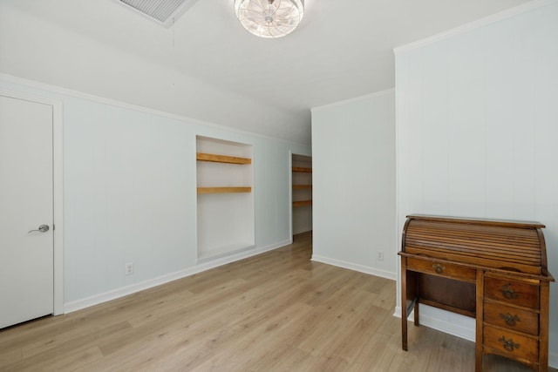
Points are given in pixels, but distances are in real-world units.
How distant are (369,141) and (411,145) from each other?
1.17 meters

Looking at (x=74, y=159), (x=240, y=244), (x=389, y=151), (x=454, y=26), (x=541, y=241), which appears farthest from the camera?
(x=240, y=244)

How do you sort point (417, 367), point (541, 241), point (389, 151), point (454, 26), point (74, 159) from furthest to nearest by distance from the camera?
1. point (389, 151)
2. point (74, 159)
3. point (454, 26)
4. point (417, 367)
5. point (541, 241)

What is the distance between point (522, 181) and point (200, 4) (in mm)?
2670

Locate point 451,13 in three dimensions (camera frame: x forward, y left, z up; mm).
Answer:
(1782, -1316, 1319)

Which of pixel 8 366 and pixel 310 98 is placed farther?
pixel 310 98

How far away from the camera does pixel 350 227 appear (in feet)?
11.5

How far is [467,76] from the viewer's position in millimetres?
1915

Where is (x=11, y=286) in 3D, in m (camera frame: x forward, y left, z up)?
(2.10, 2.40, -0.90)

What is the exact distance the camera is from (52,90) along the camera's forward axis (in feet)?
7.47

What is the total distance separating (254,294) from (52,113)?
9.19ft

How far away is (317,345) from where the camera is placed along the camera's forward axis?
184cm

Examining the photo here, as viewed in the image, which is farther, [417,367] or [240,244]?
[240,244]

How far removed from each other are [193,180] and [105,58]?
173 centimetres

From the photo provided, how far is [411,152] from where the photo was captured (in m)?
2.17

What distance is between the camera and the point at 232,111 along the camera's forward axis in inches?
140

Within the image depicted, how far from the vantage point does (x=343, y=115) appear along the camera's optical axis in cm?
353

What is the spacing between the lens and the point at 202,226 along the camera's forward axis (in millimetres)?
4012

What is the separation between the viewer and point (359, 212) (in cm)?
341

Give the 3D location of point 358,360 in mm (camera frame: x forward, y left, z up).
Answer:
(1684, -576, -1259)

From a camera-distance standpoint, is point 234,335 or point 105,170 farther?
point 105,170

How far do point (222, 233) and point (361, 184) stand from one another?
2.58 meters

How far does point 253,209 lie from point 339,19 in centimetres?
320
